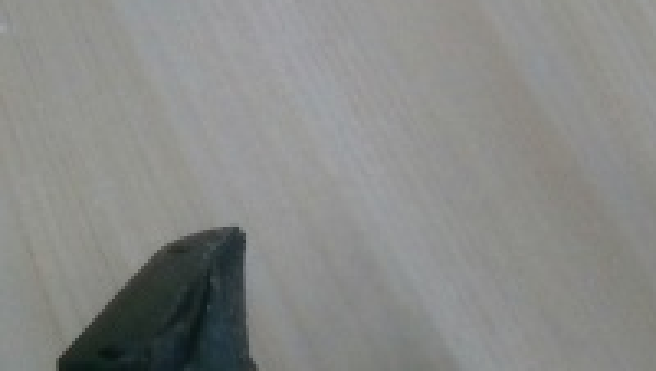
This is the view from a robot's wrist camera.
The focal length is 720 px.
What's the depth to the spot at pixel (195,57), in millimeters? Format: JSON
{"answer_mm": 167}
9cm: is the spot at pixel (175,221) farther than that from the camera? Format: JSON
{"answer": true}
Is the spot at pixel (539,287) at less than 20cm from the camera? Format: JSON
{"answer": true}
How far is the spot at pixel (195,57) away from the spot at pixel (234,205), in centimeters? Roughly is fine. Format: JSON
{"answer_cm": 4}
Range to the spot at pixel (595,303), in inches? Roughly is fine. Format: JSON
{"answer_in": 6}
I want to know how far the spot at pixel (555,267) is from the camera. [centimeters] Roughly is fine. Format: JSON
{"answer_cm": 16}
